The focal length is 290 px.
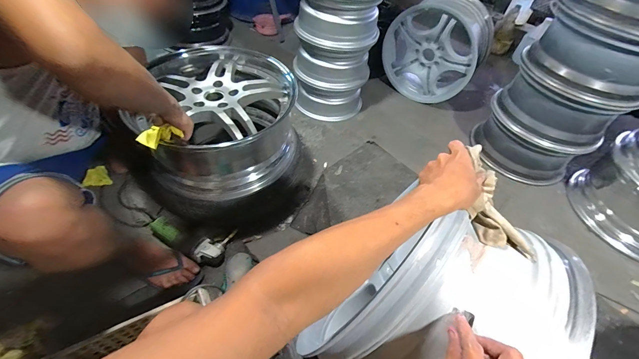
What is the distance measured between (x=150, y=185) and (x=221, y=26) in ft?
4.58

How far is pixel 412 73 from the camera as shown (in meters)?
1.54

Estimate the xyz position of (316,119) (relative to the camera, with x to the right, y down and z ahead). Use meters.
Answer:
(-0.015, -0.286, 1.374)

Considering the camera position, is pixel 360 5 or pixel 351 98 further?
pixel 351 98

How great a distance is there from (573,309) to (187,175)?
0.91 m

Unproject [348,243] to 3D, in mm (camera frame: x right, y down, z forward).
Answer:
(30, 65, 297)

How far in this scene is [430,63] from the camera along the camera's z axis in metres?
1.45

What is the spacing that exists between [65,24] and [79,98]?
18.0 centimetres

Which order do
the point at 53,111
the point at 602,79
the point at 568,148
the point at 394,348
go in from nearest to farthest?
the point at 394,348
the point at 53,111
the point at 602,79
the point at 568,148

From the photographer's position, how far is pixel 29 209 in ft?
1.47

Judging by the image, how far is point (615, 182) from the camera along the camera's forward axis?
106.8cm

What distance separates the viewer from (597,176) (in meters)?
1.15

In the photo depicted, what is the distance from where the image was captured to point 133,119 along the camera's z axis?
0.83 metres

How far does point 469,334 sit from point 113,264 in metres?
0.91

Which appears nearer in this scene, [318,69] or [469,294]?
[469,294]

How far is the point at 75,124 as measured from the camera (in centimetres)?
67.3

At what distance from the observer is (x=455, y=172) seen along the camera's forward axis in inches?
15.20

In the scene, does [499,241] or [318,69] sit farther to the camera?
[318,69]

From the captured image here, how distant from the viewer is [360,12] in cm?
112.7

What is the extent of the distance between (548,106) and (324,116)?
903 mm

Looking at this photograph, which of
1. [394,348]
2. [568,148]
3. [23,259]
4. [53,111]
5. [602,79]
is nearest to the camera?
[394,348]

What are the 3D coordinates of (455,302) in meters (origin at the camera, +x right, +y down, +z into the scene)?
(0.182, 0.165, 0.387)

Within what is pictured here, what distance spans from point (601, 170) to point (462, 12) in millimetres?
880
